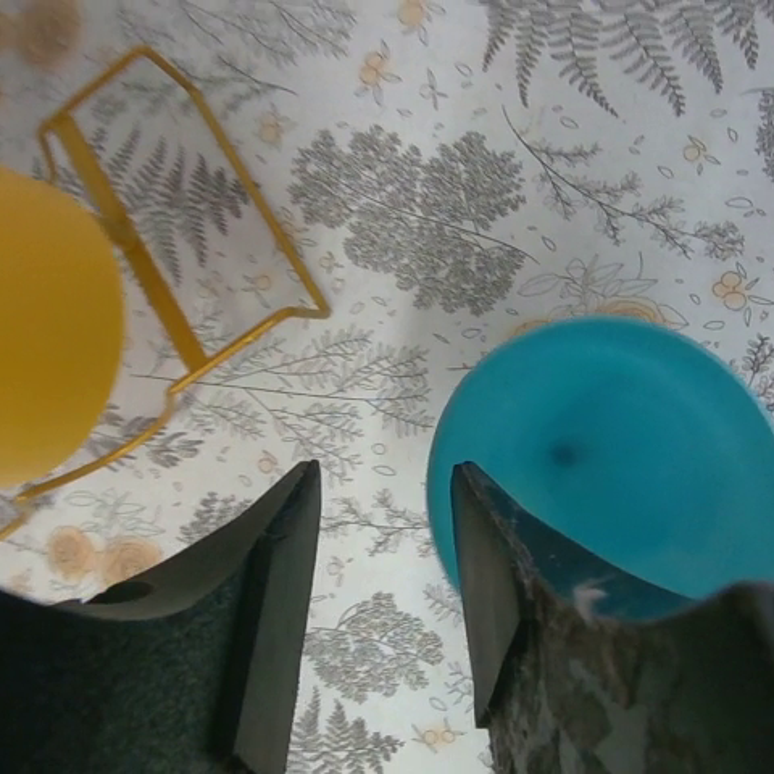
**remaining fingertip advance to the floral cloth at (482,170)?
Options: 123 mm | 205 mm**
205 mm

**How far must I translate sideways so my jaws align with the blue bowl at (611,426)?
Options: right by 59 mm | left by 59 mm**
right by 59 mm

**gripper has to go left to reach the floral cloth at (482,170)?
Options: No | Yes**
No

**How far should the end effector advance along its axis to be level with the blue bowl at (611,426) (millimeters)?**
19 mm

